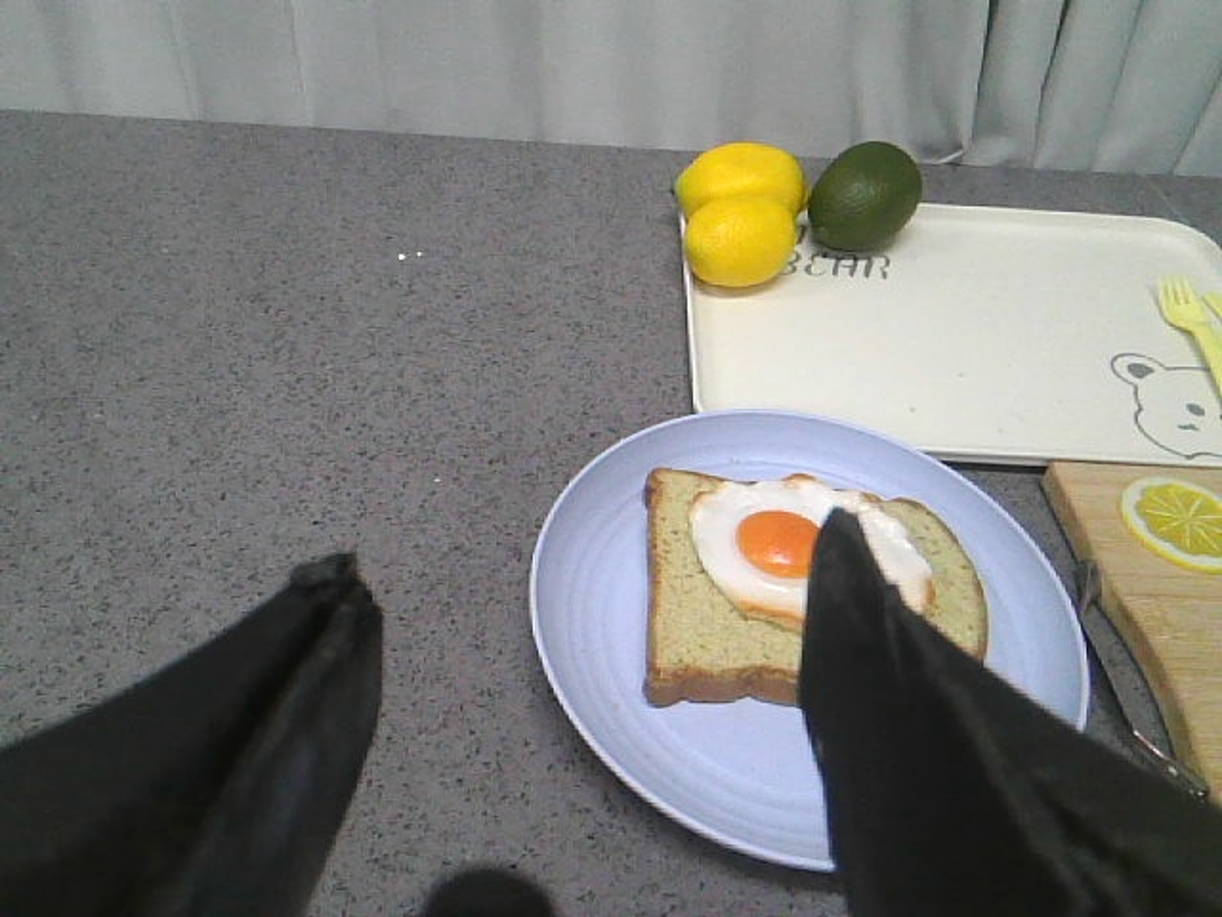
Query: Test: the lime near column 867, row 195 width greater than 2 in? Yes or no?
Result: yes
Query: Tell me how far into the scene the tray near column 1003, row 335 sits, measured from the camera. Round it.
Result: 58 cm
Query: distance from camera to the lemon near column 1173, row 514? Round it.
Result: 45 cm
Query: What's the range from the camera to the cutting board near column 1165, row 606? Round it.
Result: 41 cm
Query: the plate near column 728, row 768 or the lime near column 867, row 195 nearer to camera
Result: the plate
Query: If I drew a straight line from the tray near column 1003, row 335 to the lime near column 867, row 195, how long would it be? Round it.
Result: 12 cm
